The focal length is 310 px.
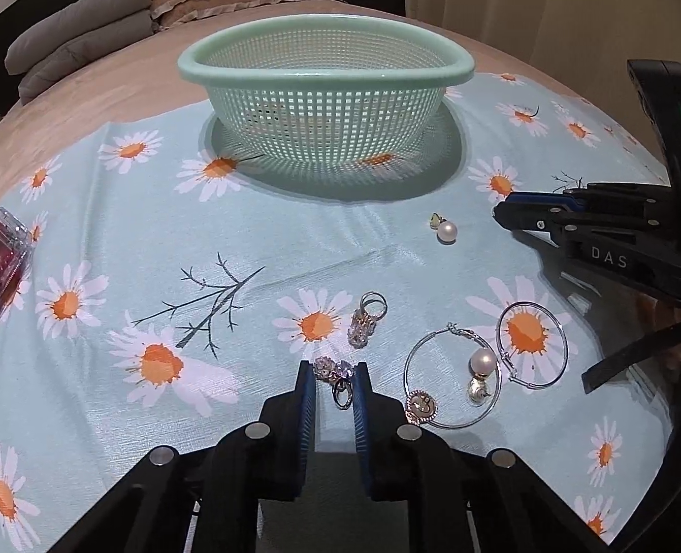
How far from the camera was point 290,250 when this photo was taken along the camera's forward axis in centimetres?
15.7

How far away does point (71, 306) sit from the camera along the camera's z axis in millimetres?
124

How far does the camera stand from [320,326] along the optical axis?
0.134m

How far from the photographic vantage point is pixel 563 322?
0.137 m

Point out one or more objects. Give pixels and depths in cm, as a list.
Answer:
- crystal earring (339, 379): 12.1 cm
- daisy tablecloth (77, 248): 14.5 cm

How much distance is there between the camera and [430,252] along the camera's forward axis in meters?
0.161

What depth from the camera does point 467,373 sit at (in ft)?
0.399

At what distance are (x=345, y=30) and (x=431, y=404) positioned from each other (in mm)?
318

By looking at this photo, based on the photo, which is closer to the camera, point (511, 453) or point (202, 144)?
point (511, 453)

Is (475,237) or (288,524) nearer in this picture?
(288,524)

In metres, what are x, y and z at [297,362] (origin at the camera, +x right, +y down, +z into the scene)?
(-0.018, 0.035, 0.124)

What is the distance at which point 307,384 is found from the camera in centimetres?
10.5

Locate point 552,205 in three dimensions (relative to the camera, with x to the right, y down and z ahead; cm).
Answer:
(12.5, -4.4, 15.1)

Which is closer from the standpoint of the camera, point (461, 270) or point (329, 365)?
point (329, 365)

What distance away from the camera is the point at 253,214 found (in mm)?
168

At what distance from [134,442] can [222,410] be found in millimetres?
43

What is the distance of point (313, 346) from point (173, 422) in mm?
67

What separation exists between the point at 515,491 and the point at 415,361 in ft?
0.252
